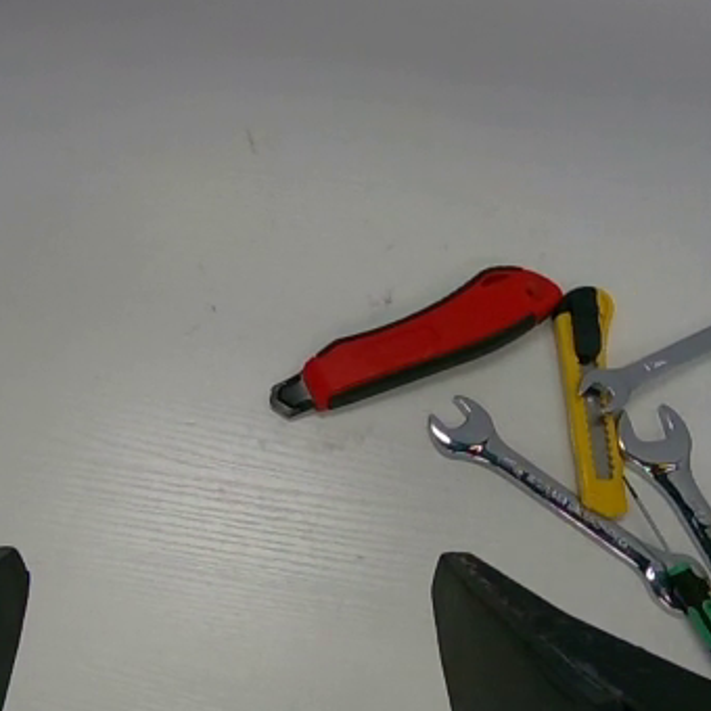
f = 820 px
### In which horizontal direction must the yellow cutter @ (584, 316) be translated to be centred in the frame?
Left

### Right or left? Which way must the red-handled cutter @ (500, 304) be moved for it to appear horizontally centred in the photo?
Left

